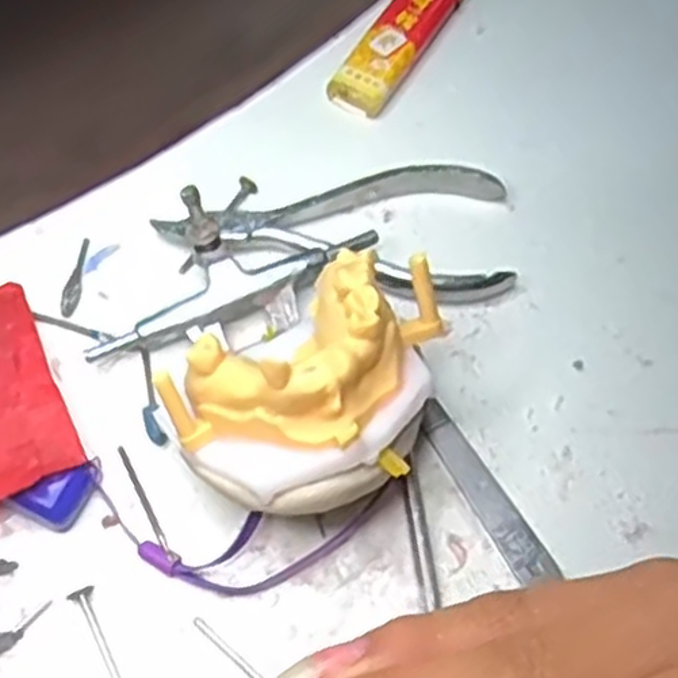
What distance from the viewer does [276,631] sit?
25.7 centimetres

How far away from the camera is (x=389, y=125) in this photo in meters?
0.358

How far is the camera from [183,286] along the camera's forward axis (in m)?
0.316

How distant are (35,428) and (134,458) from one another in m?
0.032

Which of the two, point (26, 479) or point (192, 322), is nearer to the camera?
point (26, 479)

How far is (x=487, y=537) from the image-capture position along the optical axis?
0.904 ft

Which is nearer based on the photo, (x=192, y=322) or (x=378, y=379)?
(x=378, y=379)

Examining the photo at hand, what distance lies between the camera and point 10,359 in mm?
277

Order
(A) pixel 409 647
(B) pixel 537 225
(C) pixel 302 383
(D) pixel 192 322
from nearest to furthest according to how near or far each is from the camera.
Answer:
(A) pixel 409 647 < (C) pixel 302 383 < (D) pixel 192 322 < (B) pixel 537 225

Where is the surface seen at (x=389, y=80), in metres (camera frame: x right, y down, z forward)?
(0.019, -0.097, 0.356)

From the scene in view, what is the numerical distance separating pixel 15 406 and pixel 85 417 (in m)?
0.025

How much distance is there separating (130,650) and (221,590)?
0.031 metres

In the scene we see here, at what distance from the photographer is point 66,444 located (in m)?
0.262

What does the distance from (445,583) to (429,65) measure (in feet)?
0.678

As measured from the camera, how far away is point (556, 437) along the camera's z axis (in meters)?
0.296

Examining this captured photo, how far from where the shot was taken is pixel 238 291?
0.975 feet

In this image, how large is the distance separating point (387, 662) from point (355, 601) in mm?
103

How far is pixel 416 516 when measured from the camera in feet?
0.894

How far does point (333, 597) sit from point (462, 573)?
0.039 meters

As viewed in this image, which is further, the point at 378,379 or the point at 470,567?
the point at 470,567

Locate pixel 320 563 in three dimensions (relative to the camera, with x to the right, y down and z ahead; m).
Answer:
(-0.006, 0.067, 0.267)

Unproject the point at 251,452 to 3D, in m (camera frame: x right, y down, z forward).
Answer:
(-0.023, 0.030, 0.242)

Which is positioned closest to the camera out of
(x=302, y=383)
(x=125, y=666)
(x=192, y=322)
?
(x=302, y=383)
